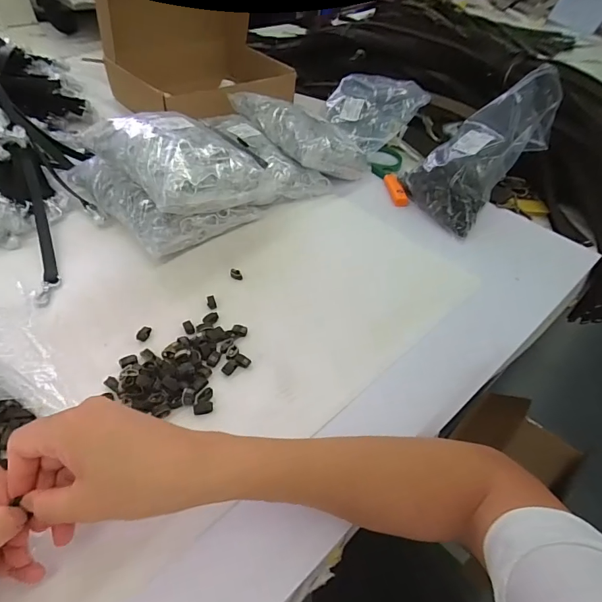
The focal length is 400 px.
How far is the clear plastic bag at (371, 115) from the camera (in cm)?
83.1
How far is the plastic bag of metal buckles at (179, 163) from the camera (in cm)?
58.8
